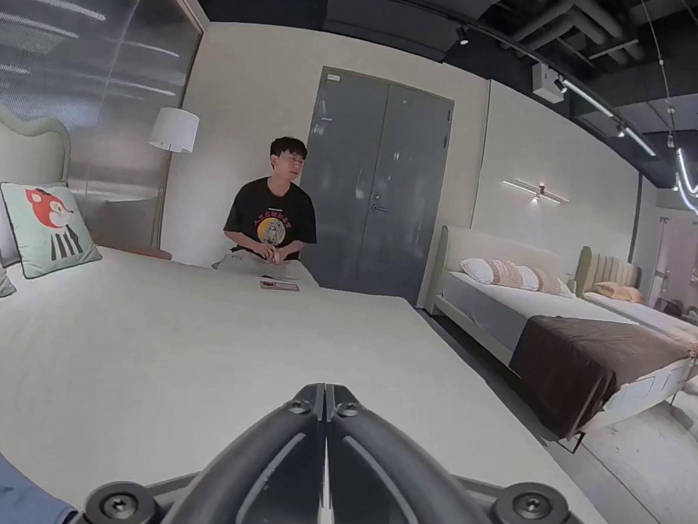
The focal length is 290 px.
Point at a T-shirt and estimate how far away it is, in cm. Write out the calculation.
Location: (273, 220)
Opposite edges: (234, 199), (315, 224)
Apparent size = √((315 − 234)² + (224 − 199)²) = 85 px
Actual size ≈ 49.0 cm
Distance = focal length × actual size / apparent size = 290 × 49.0 / 85 = 167.2 cm
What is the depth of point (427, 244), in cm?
302.8
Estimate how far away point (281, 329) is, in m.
0.825
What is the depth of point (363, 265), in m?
2.994
